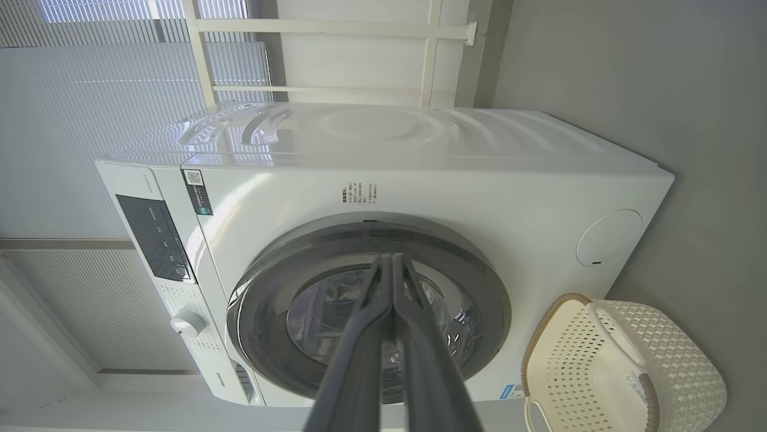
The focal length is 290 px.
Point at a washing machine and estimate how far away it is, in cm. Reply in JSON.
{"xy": [267, 192], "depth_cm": 36.6}
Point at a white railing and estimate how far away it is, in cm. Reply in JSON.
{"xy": [432, 32], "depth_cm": 89.3}
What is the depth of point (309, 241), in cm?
36.2
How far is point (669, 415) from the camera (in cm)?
28.5
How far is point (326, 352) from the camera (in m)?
0.556
